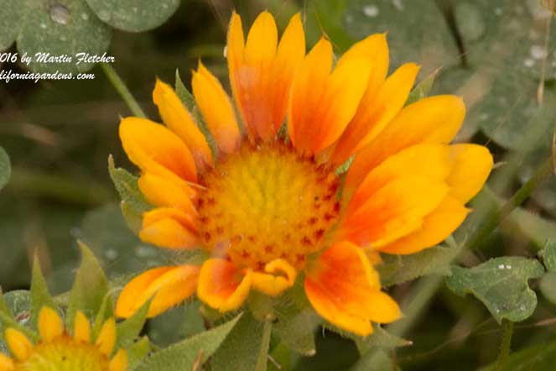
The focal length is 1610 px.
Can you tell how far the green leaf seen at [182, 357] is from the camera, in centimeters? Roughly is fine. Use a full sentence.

The green leaf seen at [182, 357] is at a depth of 26 centimeters.

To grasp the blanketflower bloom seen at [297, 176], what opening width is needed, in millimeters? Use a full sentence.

The blanketflower bloom seen at [297, 176] measures 58 millimeters across.

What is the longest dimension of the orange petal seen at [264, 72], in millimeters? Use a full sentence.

The object referred to as the orange petal seen at [264, 72] is roughly 21 millimeters long.

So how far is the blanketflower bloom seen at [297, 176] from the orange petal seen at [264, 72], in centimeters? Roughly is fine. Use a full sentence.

The vector from the blanketflower bloom seen at [297, 176] to the orange petal seen at [264, 72] has a length of 2 centimeters.

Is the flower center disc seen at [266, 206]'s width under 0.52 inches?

no

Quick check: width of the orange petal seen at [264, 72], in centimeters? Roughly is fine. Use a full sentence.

To fit around the orange petal seen at [264, 72], the fingers should spread 1 centimeter.

